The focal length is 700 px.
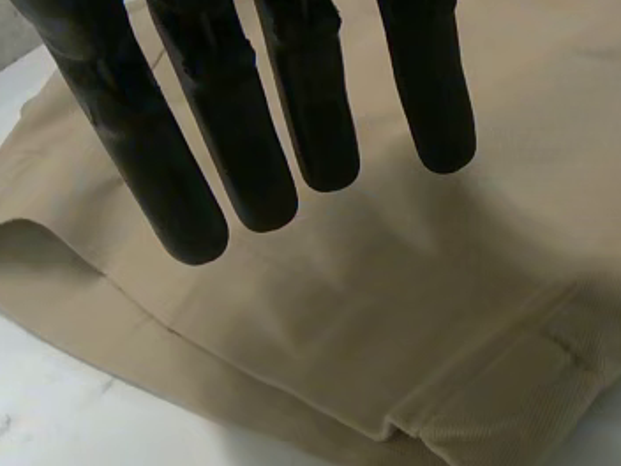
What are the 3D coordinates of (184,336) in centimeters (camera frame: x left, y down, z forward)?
(3.6, 3.0, 20.4)

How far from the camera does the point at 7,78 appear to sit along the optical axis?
679mm

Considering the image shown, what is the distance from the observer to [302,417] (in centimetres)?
16.6

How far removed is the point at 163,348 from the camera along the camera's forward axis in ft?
0.69

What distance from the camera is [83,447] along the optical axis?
0.20 metres

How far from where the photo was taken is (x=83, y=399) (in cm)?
21.8

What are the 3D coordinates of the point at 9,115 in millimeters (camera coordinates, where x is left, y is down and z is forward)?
(220, -85, 560)

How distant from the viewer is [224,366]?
191 millimetres

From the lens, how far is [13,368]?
0.835ft

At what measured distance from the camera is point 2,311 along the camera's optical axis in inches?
11.59

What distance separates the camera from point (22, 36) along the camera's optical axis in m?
0.73

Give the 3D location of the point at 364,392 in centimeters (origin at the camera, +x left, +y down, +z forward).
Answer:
(-1.2, 3.7, 15.6)
